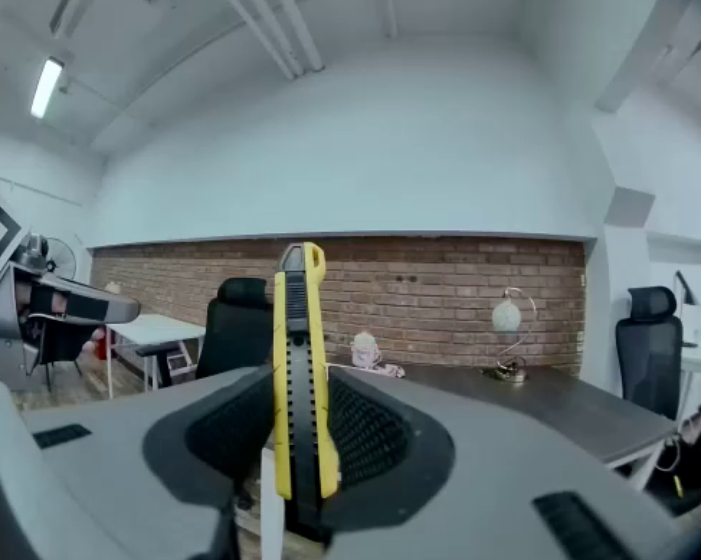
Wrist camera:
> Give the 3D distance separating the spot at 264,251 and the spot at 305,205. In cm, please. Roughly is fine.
44 cm
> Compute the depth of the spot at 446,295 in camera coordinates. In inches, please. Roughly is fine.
44 in
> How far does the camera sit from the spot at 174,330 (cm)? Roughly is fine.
111 cm
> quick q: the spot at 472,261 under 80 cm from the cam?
No
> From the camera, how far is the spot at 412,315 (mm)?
1151 mm
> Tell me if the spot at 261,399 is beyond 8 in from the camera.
No
